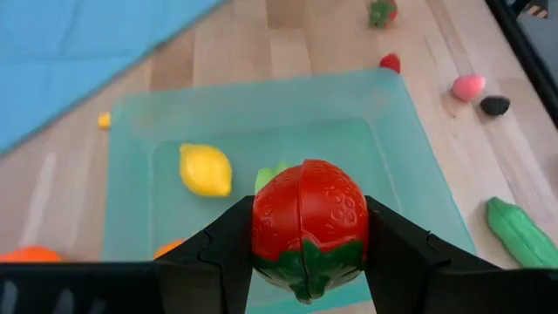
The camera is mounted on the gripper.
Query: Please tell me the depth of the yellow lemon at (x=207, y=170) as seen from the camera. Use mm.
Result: 240 millimetres.
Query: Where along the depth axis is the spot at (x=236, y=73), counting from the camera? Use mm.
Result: 332 millimetres.
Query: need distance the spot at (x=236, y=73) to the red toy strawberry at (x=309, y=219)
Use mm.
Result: 283 millimetres.
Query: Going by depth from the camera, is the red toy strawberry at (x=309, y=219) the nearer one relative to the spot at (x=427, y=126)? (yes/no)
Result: Yes.
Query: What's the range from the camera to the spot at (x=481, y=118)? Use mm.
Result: 327 millimetres.
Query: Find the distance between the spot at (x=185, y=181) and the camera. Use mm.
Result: 242 millimetres.
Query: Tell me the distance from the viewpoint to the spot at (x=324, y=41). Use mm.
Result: 363 millimetres.
